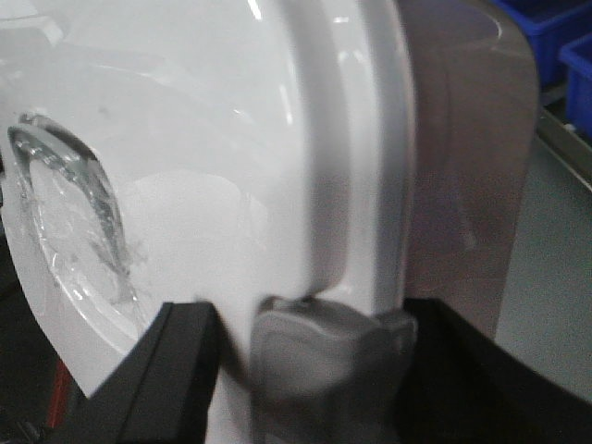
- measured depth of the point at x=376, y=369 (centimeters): 8.2
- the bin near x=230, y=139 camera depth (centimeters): 8.9
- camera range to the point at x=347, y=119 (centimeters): 7.6
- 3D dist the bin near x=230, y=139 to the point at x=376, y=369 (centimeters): 5.0
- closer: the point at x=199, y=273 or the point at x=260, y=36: point at x=260, y=36
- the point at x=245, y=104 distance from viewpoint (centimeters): 8.3
